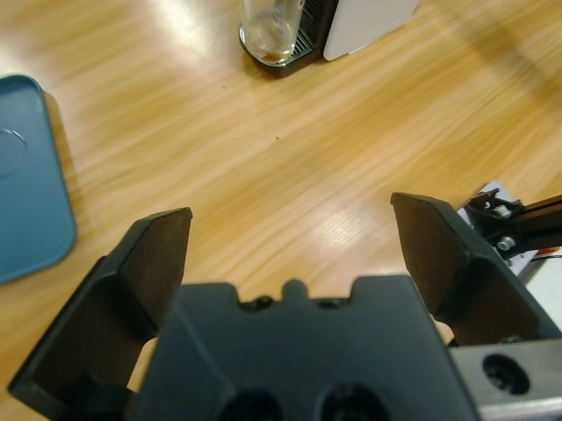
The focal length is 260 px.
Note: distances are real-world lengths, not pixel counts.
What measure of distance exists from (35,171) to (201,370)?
36.7 centimetres

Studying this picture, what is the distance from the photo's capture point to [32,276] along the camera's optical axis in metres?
0.265

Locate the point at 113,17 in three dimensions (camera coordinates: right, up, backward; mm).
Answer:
(-232, 281, -339)

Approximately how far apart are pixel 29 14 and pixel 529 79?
76.2 cm

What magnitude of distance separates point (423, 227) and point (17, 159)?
1.330ft

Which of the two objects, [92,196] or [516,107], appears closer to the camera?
[92,196]

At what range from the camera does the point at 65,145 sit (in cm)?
29.8

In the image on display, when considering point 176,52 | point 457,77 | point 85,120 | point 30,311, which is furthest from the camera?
point 457,77

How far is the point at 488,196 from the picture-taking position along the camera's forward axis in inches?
12.62

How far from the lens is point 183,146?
0.317 meters

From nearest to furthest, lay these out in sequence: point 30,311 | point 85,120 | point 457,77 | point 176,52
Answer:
point 30,311 < point 85,120 < point 176,52 < point 457,77

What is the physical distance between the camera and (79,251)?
0.909 feet

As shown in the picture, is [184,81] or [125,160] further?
[184,81]

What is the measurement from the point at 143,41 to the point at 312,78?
22.8 centimetres

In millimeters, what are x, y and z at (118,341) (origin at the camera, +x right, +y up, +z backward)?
(-49, -33, -76)

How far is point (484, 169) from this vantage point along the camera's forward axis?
368 millimetres

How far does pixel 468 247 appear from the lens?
2.94 inches

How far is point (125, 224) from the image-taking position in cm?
28.9

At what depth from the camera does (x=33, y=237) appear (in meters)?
0.268

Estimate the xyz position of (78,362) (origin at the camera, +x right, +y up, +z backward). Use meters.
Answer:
(-0.050, -0.033, -0.062)

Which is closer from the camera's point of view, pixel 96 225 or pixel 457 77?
pixel 96 225

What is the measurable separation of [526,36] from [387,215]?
461 mm

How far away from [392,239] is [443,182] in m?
0.114
